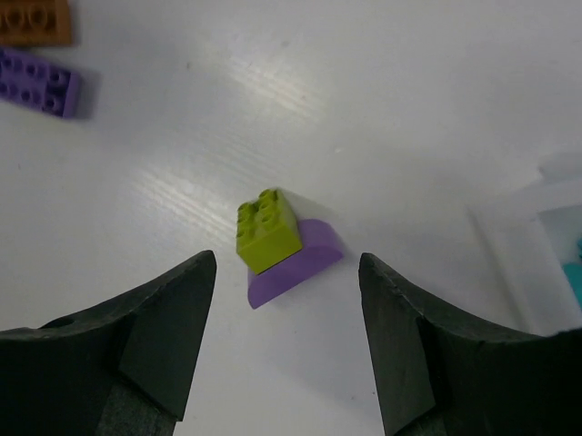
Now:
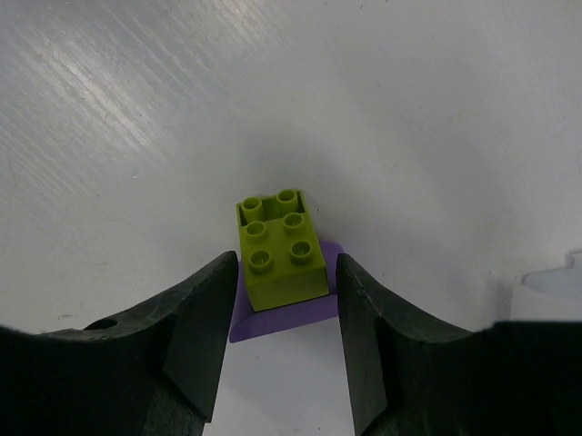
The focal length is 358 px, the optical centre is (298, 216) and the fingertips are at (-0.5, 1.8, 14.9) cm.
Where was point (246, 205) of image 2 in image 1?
[240, 208]
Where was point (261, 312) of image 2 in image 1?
[262, 274]
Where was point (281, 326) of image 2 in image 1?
[285, 287]
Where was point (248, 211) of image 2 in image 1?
[241, 211]
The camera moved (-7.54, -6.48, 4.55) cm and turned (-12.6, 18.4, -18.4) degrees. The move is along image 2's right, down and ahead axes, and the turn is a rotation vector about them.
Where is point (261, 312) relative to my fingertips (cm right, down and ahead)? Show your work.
Same point in image 1: (262, 274)
Lens distortion: small
Without the rotation = (262, 274) rotated by (12.6, -18.4, 18.4) degrees = (135, 162)
Disparity in y = 162 - 312 = -150 px
Pixels from centre = 162 - 216 = -54 px
Depth = (focal length * move down - pixels from centre * move ahead) / disparity = (358 * (-6.48) - (-54) * 4.55) / (-150) = (-2319.84 - (-245.7)) / (-150) = -2074.14 / (-150) = 13.8 cm
Right of the camera = (x - centre x) * depth / focal length = (261 - 298) * 13.8 / 358 = -1.4 cm
Down from the camera = (y - centre y) * depth / focal length = (312 - 216) * 13.8 / 358 = 3.7 cm
From the fingertips = (right, down, depth) - fingertips = (-1.4, 3.7, 13.8) - (-0.5, 1.8, 14.9) = (-0.9, 1.9, -1.1) cm
Would the fingertips close on that exact spot? yes
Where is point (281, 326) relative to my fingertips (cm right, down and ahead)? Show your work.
Same point in image 1: (285, 287)
Lens distortion: small
Without the rotation = (285, 287) rotated by (12.6, -18.4, 18.4) degrees = (156, 183)
Disparity in y = 183 - 326 = -143 px
Pixels from centre = 183 - 216 = -33 px
Depth = (focal length * move down - pixels from centre * move ahead) / disparity = (358 * (-6.48) - (-33) * 4.55) / (-143) = (-2319.84 - (-150.15)) / (-143) = -2169.69 / (-143) = 15.2 cm
Right of the camera = (x - centre x) * depth / focal length = (281 - 298) * 15.2 / 358 = -0.7 cm
Down from the camera = (y - centre y) * depth / focal length = (326 - 216) * 15.2 / 358 = 4.7 cm
From the fingertips = (right, down, depth) - fingertips = (-0.7, 4.7, 15.2) - (-0.5, 1.8, 14.9) = (-0.2, 2.9, 0.3) cm
Would the fingertips close on that exact spot? no
